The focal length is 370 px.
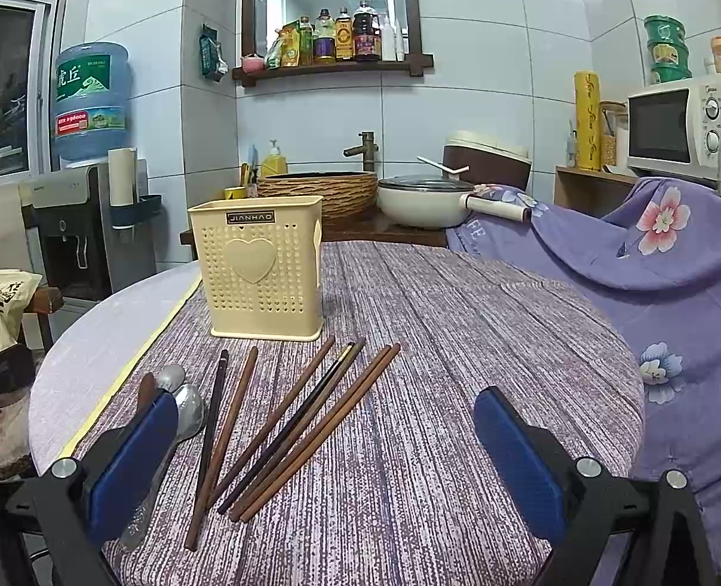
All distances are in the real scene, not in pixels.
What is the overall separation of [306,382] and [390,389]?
0.078 meters

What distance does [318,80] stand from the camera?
4.086 feet

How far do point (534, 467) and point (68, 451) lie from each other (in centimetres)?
32.0

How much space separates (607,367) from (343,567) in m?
0.334

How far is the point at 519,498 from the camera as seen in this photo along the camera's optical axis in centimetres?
7.7

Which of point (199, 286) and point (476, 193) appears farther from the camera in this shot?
point (476, 193)

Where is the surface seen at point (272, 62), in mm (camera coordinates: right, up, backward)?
(-309, 863, -1153)

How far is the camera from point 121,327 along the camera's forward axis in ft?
1.397

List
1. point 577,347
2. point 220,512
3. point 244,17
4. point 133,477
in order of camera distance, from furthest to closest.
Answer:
point 244,17 > point 577,347 > point 220,512 > point 133,477

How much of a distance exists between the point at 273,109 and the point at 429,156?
643mm

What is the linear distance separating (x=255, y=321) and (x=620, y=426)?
15.43 inches

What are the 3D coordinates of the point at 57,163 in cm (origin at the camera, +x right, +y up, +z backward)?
(-107.5, 46.4, -92.5)

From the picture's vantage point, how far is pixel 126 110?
0.962 metres

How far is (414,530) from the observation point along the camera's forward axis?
18.3 cm

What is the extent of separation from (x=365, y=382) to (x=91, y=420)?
0.846 ft

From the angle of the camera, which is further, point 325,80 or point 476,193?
point 325,80

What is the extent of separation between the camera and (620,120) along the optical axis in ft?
2.902

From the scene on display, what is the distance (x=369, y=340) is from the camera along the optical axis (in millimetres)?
412

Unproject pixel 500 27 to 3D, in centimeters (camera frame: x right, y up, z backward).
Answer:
(57.6, 101.1, -107.6)

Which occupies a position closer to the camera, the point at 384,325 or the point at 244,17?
the point at 384,325

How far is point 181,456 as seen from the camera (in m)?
0.232

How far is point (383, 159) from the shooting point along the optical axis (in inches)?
52.48

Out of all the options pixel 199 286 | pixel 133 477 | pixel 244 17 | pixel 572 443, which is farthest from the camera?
pixel 244 17
